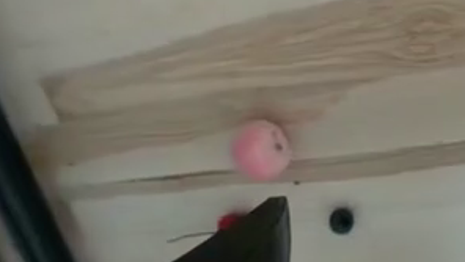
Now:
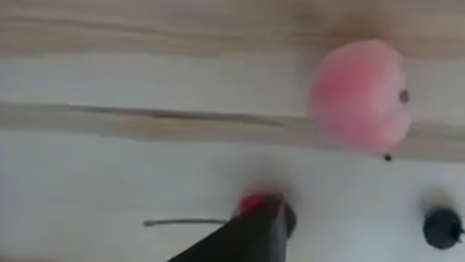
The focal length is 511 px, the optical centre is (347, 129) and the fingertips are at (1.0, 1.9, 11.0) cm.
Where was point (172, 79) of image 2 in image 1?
[169, 157]
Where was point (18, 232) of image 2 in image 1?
[110, 257]
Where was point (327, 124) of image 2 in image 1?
[237, 168]
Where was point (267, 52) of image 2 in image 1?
[214, 134]
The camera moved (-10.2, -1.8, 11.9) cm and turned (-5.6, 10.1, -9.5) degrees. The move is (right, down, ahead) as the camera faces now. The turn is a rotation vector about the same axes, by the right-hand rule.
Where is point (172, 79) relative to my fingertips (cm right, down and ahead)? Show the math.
In image 1: (169, 157)
Lens distortion: small
Without the rotation = (169, 157) rotated by (5.6, -10.1, 9.5) degrees = (62, 67)
Disparity in x = 62 - 172 = -110 px
Pixels from centre = 62 - 347 = -285 px
Depth = (focal length × move right - pixels from centre × move ahead) / disparity = (511 × (-10.2) - (-285) × 11.9) / (-110) = (-5212.2 - (-3391.5)) / (-110) = -1820.7 / (-110) = 16.6 cm
Right of the camera = (x - centre x) × depth / focal length = (172 - 347) × 16.6 / 511 = -5.7 cm
Down from the camera = (y - centre y) × depth / focal length = (79 - 129) × 16.6 / 511 = -1.6 cm
From the fingertips = (right, down, depth) - fingertips = (-5.7, -1.6, 16.6) - (1.0, 1.9, 11.0) = (-6.7, -3.5, 5.6) cm
Between the fingers? no
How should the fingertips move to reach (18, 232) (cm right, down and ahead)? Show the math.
In image 1: (110, 257)
Lens distortion: small
Without the rotation = (110, 257) rotated by (5.6, -10.1, 9.5) degrees = (-21, 164)
Disparity in y = 164 - 232 = -68 px
Pixels from centre = 164 - 129 = 35 px
Depth = (focal length × move down - pixels from centre × move ahead) / disparity = (511 × (-1.8) - 35 × 11.9) / (-68) = (-919.8 - 416.5) / (-68) = -1336.3 / (-68) = 19.7 cm
Right of the camera ≈ -12.9 cm
Down from the camera ≈ 4.1 cm
From the fingertips = (right, down, depth) - fingertips = (-12.9, 4.1, 19.7) - (1.0, 1.9, 11.0) = (-13.9, 2.2, 8.7) cm
Between the fingers? no
